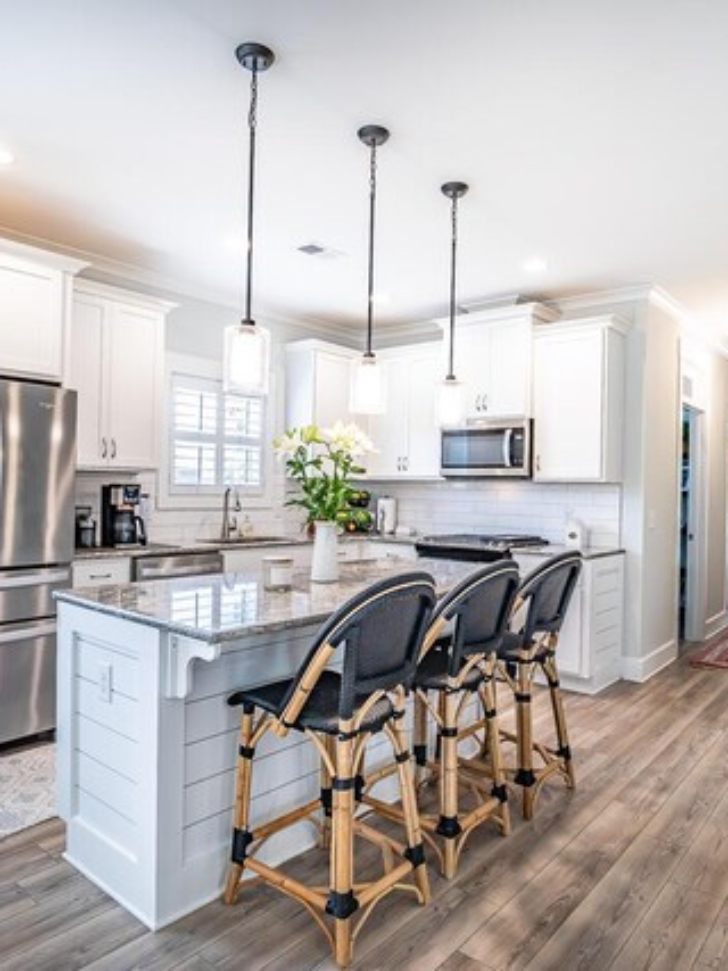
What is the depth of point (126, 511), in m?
4.508
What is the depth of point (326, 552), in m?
2.838
